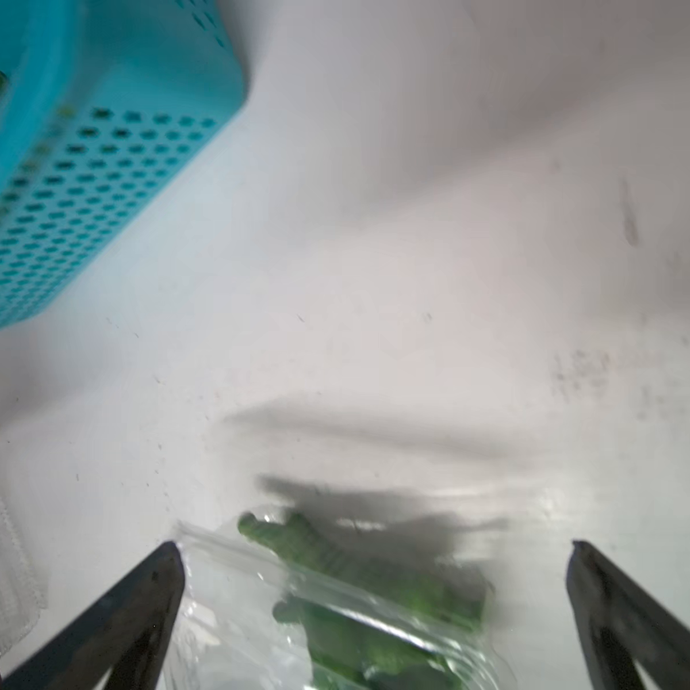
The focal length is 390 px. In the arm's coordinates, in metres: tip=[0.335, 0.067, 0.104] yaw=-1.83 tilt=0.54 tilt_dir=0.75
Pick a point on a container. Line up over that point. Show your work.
Container: pixel (127, 82)
Spot straight below the gripper: (470, 425)
Gap right in the picture: about -0.112 m
Gap up in the picture: about 0.126 m
Picture right, in the arm's axes = (cos(yaw), sin(yaw)) = (cos(-1.83), sin(-1.83)) = (-0.256, -0.967)
Picture up, in the arm's axes = (-sin(yaw), cos(yaw)) = (0.967, -0.256)
Move = gap right * picture right + gap up * picture up = -0.112 * (-0.256, -0.967) + 0.126 * (0.967, -0.256) = (0.151, 0.076) m
Goal = tip + move = (0.335, 0.067) + (0.151, 0.076) = (0.486, 0.143) m
Length of the move = sqrt(0.151^2 + 0.076^2) = 0.169 m
Lined up before moving (within 0.02 m)? 0.169 >= 0.02, so no
